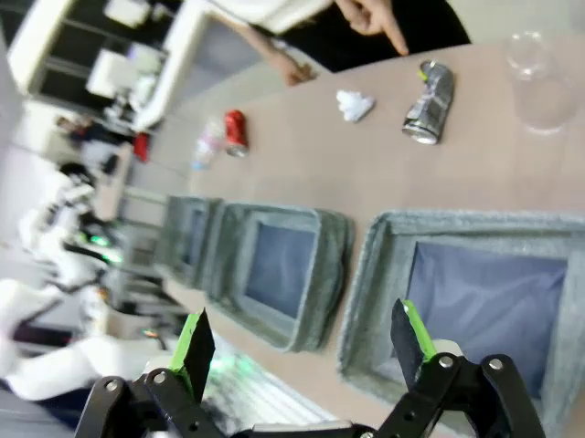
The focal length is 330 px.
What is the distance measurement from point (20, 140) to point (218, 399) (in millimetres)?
6251

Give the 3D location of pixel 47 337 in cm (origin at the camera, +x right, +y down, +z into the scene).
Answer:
(-289.8, 132.7, 309.9)

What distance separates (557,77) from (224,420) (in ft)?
3.689

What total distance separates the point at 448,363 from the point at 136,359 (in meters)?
0.863

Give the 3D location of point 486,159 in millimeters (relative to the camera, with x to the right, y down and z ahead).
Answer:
(251, -86, 371)

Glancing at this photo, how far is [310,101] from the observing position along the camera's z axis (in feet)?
2.181

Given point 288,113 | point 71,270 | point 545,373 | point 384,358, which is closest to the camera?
point 545,373

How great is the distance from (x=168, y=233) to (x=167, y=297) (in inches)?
69.31

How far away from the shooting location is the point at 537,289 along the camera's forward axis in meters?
0.291

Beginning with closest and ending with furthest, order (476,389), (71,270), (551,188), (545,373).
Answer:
(476,389)
(545,373)
(551,188)
(71,270)

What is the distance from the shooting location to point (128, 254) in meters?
2.148

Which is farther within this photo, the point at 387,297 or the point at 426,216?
the point at 387,297

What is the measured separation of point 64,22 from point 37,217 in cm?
531.6

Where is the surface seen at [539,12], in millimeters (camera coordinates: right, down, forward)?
(1126, -968, 955)

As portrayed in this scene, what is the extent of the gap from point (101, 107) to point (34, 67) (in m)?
1.643

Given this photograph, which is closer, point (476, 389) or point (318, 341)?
point (476, 389)

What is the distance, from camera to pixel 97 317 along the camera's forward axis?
2.211 metres

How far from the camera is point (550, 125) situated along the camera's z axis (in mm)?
304

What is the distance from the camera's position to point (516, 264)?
315 mm

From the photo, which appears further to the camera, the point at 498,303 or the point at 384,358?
the point at 384,358

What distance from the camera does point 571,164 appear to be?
0.281 meters

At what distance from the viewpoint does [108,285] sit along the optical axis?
2.235m

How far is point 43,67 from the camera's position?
455.9 cm
